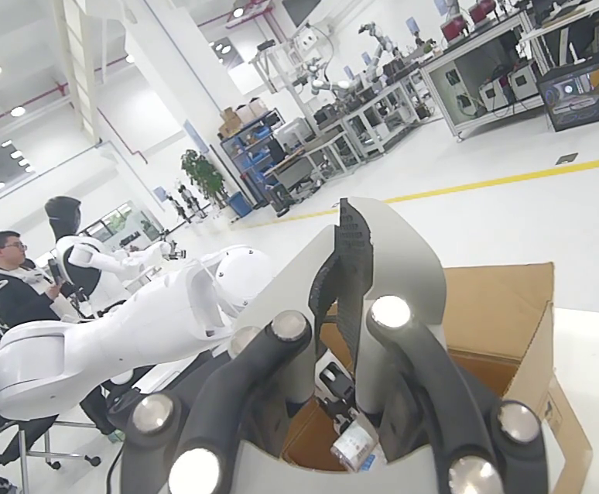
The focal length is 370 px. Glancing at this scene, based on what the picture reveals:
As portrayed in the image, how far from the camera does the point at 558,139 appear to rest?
2541mm

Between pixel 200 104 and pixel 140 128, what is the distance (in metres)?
2.156

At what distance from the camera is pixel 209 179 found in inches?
245.29

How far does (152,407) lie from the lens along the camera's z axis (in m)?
0.075

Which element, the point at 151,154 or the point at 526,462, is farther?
the point at 151,154

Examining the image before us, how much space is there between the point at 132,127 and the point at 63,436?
17.729 feet

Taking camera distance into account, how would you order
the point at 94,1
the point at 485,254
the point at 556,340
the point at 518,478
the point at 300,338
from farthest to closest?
the point at 94,1
the point at 485,254
the point at 556,340
the point at 300,338
the point at 518,478

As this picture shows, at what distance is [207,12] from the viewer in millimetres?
6815

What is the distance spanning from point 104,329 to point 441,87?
4023 mm

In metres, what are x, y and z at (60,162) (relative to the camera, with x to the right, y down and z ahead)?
(-4.314, -1.522, 6.980)

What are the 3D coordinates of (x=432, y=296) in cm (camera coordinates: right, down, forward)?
(3.4, 1.4, 9.6)

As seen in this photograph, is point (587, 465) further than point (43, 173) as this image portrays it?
No

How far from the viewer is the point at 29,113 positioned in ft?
22.467

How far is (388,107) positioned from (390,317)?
5394 millimetres

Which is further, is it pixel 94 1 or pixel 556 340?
pixel 94 1

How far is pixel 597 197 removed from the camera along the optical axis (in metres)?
1.760

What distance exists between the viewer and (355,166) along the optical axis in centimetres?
537.2

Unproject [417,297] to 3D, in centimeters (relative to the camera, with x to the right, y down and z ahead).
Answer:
(3.1, 1.4, 9.7)

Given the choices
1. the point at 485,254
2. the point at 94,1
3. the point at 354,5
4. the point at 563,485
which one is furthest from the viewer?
the point at 354,5

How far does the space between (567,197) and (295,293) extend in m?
2.400

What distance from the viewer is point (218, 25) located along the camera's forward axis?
6.924m

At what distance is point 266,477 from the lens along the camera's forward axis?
63 millimetres

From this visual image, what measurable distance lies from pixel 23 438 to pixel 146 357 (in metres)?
2.608
